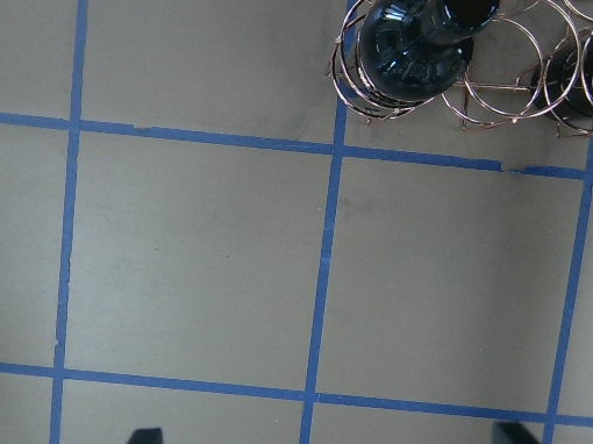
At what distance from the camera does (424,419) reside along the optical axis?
525mm

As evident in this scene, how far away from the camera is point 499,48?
497 mm

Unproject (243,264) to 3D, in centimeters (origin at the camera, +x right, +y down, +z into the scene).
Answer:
(-5.0, 4.0, 50.9)

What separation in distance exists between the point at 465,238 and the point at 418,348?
0.376 feet

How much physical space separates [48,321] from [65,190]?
0.128 m

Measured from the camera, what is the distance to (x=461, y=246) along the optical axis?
1.678 feet

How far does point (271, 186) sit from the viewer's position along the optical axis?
0.503 m

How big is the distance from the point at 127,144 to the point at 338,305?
24.9 centimetres

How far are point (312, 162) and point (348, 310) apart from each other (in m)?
0.146

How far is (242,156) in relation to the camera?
0.500 m

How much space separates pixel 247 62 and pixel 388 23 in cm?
19.7

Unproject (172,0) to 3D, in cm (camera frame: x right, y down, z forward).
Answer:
(-11.2, -20.0, 48.8)

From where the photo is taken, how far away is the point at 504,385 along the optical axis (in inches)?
20.60

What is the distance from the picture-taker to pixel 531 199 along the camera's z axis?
509 mm

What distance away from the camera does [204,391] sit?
51.9 centimetres

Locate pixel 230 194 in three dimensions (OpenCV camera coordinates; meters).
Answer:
(-0.062, -0.026, 0.503)

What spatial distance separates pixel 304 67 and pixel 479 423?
38.2 centimetres

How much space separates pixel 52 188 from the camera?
1.639ft
